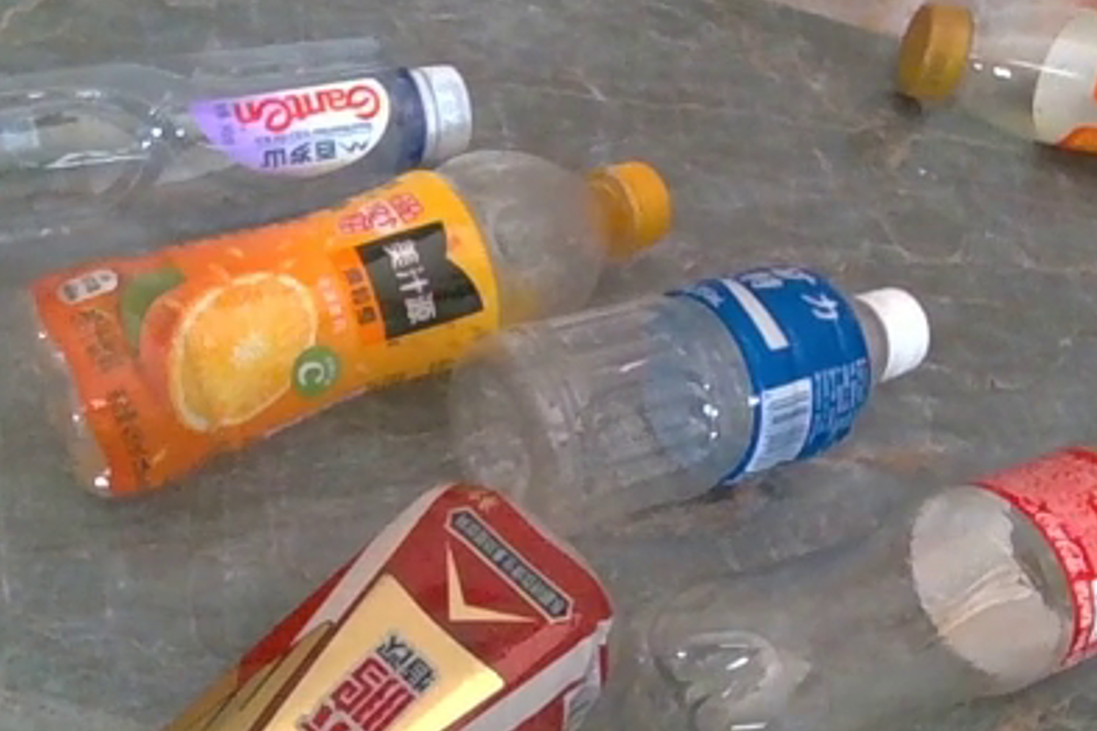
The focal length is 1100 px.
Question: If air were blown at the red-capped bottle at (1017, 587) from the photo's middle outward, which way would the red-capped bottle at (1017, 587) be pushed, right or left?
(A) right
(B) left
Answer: A

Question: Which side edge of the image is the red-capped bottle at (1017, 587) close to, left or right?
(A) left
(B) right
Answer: B

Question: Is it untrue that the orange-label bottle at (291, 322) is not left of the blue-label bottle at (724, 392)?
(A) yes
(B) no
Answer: A

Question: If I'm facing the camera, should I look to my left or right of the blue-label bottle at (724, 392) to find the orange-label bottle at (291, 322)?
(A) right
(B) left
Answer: A

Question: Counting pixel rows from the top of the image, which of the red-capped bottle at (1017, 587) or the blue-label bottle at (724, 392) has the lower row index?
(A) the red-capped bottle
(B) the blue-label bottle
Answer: B

